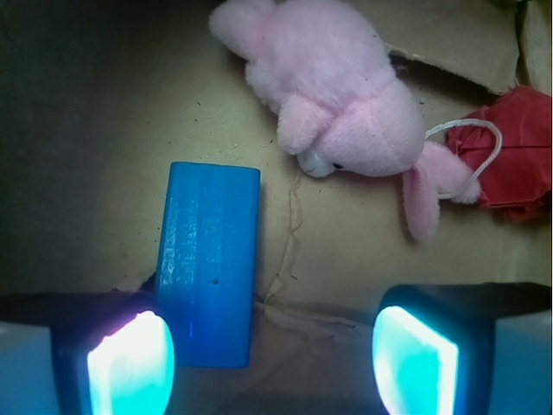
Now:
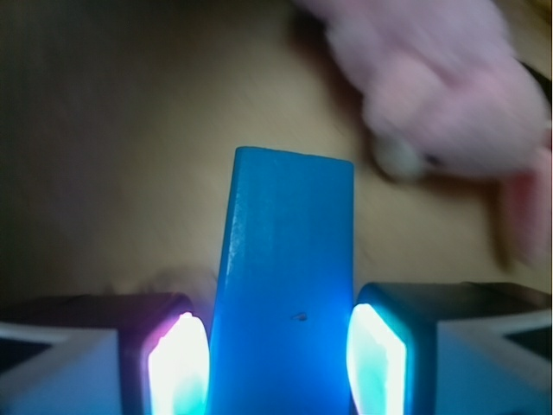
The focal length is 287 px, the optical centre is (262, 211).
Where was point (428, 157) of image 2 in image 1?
[334, 164]
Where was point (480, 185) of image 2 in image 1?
[389, 178]
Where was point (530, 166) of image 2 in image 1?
[415, 168]
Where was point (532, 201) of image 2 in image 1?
[421, 194]
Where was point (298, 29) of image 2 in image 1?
[233, 57]
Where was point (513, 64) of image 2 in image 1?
[392, 89]
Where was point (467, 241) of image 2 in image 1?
[378, 224]
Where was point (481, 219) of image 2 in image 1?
[390, 205]
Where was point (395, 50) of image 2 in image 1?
[290, 93]
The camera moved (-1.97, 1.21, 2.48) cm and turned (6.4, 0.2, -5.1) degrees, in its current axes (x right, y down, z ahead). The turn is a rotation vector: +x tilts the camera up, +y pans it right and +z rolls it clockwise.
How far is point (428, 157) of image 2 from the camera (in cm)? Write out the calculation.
Match in image 1: (334, 164)
Lens distortion: small
Without the rotation = (334, 164) rotated by (-6.4, -0.2, 5.1) degrees = (335, 203)
Shift in x = 335 − 428 = -93 px
Pixels from centre = 335 − 262 = 73 px
Depth = (focal length × move right − pixels from centre × move ahead) / shift = (287 × (-1.97) − 73 × 2.48) / (-93) = (-565.39 − 181.04) / (-93) = -746.43 / (-93) = 8.0 cm
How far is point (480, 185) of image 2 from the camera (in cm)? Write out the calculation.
Match in image 1: (389, 178)
Lens distortion: too large to triangulate
Depth ≈ 8.6 cm
